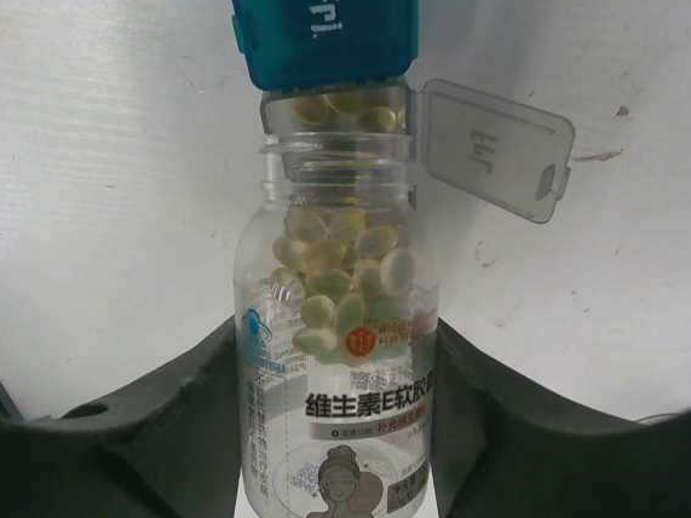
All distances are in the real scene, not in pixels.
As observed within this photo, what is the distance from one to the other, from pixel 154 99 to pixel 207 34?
2.6 centimetres

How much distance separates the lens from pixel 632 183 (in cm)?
16.7

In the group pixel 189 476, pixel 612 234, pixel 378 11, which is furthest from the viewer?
pixel 612 234

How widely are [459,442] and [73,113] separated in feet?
0.447

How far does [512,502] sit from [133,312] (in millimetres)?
177

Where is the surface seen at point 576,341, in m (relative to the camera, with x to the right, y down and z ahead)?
(0.115, 0.041, 0.233)

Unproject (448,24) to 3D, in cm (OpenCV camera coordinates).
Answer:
(2.8, -6.3, 12.6)

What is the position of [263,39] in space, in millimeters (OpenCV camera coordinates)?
(-18, -48, 103)

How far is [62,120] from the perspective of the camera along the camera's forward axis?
0.453 ft

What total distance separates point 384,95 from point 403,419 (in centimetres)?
7.5

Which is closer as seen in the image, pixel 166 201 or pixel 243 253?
pixel 243 253

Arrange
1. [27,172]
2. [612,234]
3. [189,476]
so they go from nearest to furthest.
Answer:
[189,476] → [27,172] → [612,234]

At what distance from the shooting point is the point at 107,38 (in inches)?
4.85

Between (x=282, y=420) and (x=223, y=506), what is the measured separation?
0.068 ft

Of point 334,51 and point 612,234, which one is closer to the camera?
point 334,51

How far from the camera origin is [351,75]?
10.8cm

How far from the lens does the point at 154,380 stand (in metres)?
0.089

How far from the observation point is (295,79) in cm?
10.9

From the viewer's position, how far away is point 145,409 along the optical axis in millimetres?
72

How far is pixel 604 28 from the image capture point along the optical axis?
0.423 feet

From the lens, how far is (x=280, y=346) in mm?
102

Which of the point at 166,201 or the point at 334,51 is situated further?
the point at 166,201
